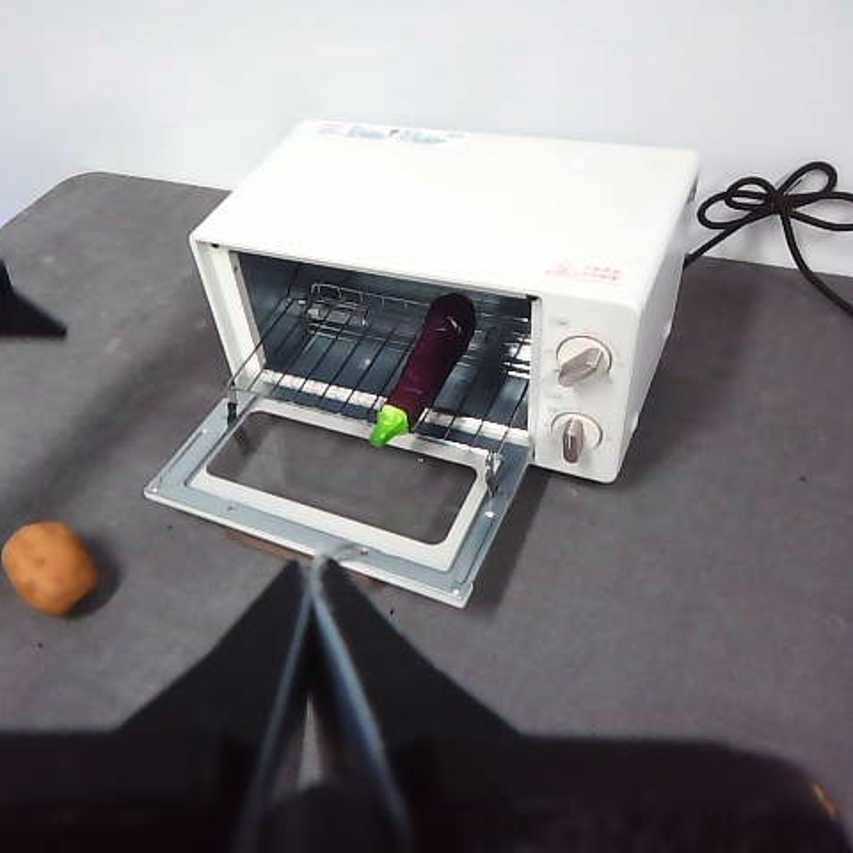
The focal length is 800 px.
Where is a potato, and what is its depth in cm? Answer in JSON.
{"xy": [48, 567], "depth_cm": 62.9}
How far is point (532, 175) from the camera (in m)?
0.64
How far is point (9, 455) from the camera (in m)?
0.80
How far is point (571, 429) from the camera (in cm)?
60.4
